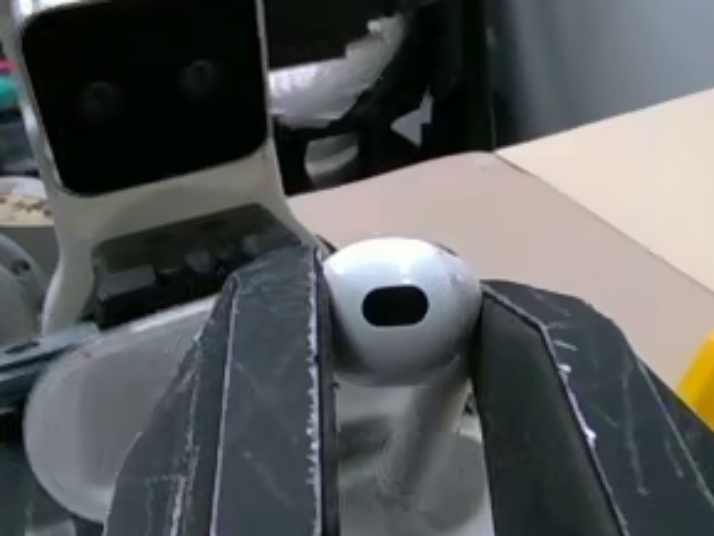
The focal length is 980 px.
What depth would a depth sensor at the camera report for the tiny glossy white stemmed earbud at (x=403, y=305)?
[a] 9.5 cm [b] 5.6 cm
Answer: a
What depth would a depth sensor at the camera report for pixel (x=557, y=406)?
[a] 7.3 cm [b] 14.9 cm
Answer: a
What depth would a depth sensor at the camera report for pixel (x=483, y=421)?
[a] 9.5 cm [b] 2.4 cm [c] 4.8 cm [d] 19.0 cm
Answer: a
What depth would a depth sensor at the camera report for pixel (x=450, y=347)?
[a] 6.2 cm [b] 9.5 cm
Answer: b
